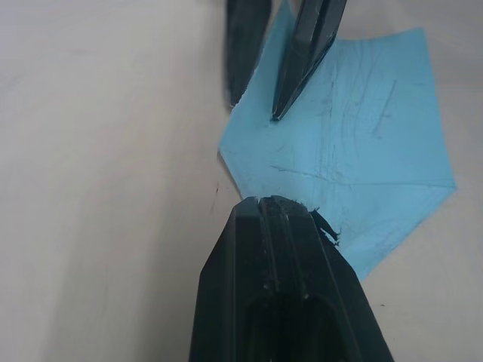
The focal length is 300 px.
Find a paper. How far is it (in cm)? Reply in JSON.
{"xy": [356, 151], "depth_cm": 11.0}
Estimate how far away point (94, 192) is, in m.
0.121
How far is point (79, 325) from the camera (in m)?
0.099
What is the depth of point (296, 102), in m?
0.120
